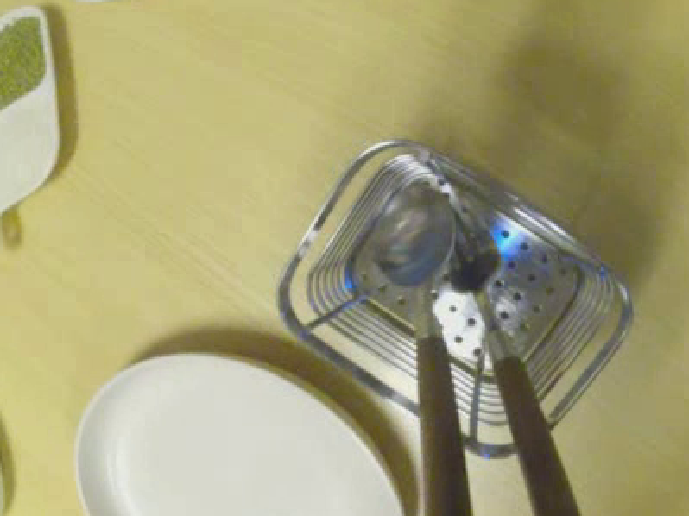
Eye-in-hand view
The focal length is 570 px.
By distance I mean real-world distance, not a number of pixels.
- I'd like to know the distance between point (107,420) and point (349,44). No need to be exact.
- 27 centimetres or so.
- How far does the plate near (240,494) lie from the point of view of this shot? No need to be exact.
- 28 centimetres or so.
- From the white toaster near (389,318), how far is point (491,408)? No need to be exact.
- I can't tell, because I don't see any white toaster.
